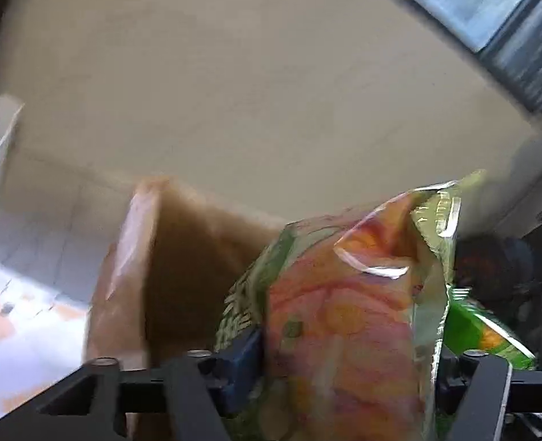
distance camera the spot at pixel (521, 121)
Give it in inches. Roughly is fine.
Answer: Roughly 60 in from the viewpoint.
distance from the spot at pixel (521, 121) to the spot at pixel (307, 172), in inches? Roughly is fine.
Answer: It comes to 36 in.
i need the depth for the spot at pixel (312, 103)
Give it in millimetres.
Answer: 1369 mm or so.
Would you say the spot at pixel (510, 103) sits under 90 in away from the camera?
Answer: yes
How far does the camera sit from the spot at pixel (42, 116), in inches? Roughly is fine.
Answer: Estimated at 48 in.
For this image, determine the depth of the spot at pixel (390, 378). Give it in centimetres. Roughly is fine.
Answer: Estimated at 11 cm.
